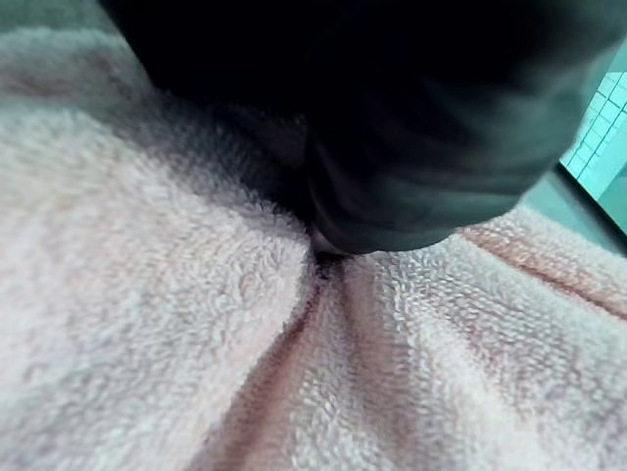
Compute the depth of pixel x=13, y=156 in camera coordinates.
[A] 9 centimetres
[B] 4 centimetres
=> A
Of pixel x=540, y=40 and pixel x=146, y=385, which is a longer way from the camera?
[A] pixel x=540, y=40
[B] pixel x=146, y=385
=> B
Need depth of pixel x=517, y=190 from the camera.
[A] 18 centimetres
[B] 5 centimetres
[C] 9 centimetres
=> C
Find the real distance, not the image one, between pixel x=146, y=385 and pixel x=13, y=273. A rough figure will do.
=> 5 centimetres
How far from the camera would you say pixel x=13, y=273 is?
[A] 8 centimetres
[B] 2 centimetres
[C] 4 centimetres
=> A
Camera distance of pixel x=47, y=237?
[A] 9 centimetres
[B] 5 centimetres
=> A
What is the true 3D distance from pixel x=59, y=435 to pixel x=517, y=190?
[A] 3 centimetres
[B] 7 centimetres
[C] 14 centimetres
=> C
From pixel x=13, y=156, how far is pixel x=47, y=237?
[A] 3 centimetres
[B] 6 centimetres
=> A
